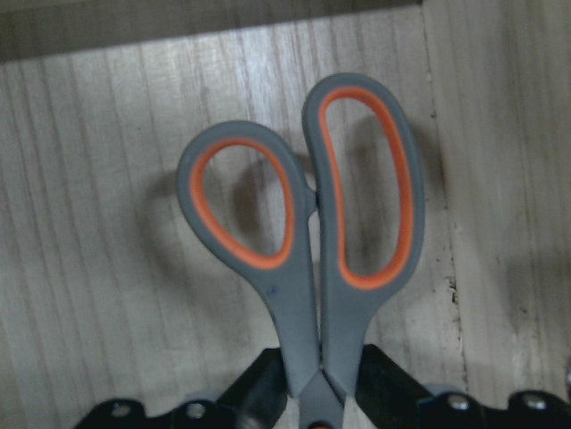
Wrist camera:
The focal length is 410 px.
| the point at <12, 127> depth value | 15.6 centimeters |
| the point at <215, 361> distance from viewpoint | 16.9 centimeters |
| depth reading for the point at <553, 391> | 12.9 centimeters |
| camera depth of the point at <160, 397> | 16.9 centimeters |
| the point at <407, 235> distance to camera | 16.4 centimeters |
| the point at <246, 205> camera depth | 16.5 centimeters |
| the point at <299, 236> depth from viewpoint | 12.7 centimeters |
